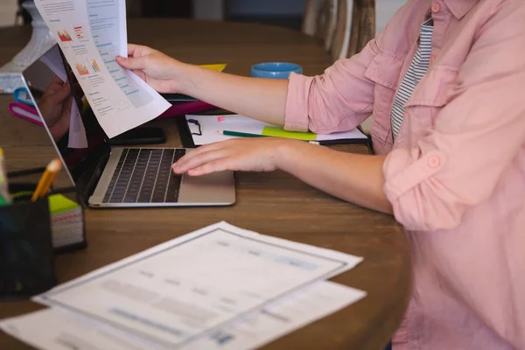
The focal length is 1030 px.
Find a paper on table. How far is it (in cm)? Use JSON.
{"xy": [254, 129], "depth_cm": 170.7}
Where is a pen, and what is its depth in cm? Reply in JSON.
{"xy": [255, 136], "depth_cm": 166.6}
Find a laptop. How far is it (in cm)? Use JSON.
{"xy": [108, 162], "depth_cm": 152.8}
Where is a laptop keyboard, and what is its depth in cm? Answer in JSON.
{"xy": [145, 177], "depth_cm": 146.6}
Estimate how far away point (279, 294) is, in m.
1.14
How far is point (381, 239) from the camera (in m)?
1.27
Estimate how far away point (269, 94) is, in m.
1.72
